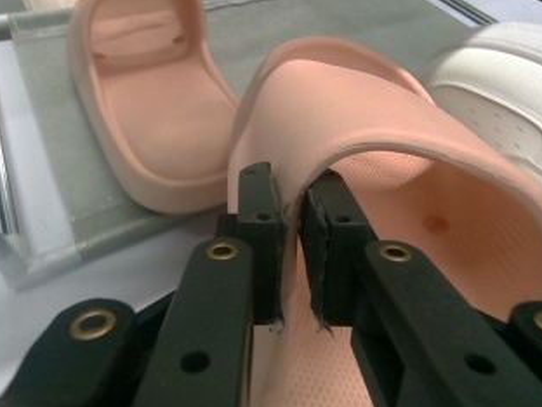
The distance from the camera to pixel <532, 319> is 6.2 centimeters.
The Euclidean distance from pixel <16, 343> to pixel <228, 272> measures 16.0 centimeters.
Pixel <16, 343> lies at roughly 17.2 centimeters from the camera.
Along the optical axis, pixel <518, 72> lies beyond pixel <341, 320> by 9.3 centimeters.
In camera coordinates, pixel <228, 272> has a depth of 7.1 centimeters.
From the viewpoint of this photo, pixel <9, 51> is 30.2 centimeters away.
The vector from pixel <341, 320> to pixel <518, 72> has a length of 16.4 centimeters.
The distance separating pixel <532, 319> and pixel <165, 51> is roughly 29.5 centimeters.
